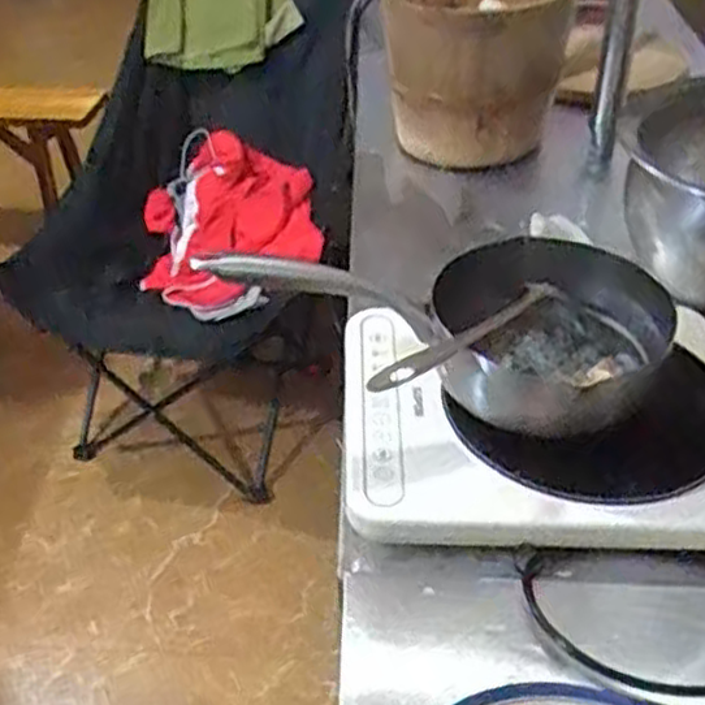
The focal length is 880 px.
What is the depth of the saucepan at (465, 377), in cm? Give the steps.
Edge pixels: (191, 262), (675, 326)
Real span ~ 38.1 cm
Span in the image = sqrt((675 - 191)**2 + (326 - 262)**2) = 488 px
Depth = focal length * real span / span in the image = 880 * 38.1 / 488 = 68.7 cm
